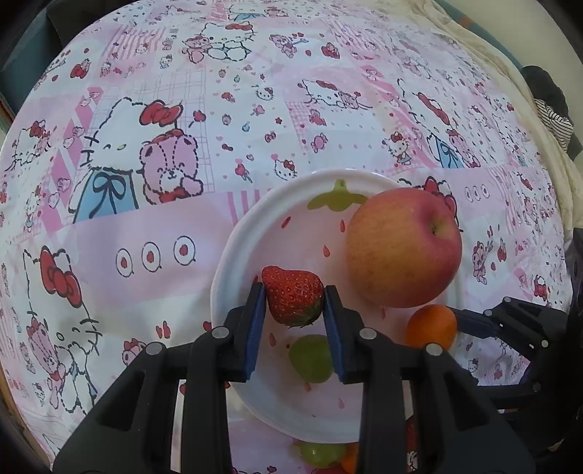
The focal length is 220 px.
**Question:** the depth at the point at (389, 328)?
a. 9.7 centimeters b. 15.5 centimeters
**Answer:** b. 15.5 centimeters

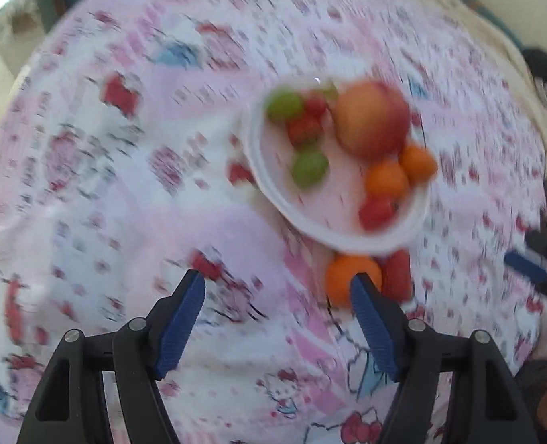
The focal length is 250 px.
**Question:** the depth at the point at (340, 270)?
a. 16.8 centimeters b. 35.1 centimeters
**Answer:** a. 16.8 centimeters

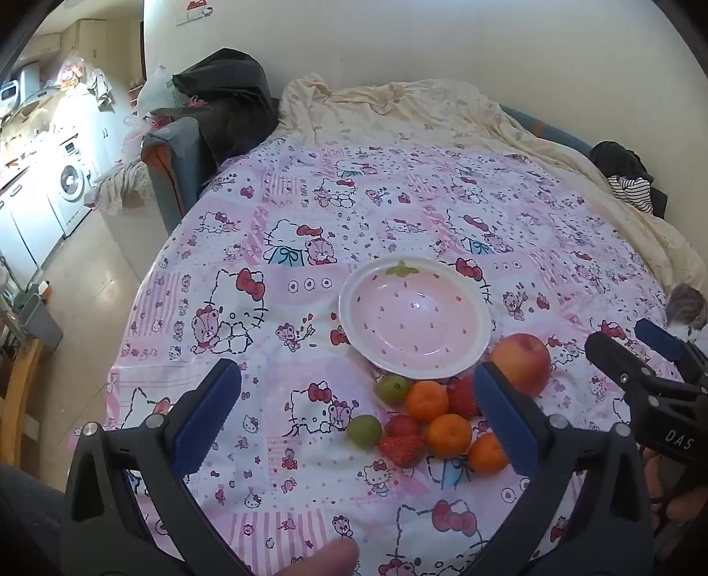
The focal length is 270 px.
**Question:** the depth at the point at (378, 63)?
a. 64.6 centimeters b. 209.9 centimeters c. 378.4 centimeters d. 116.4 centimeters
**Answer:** d. 116.4 centimeters

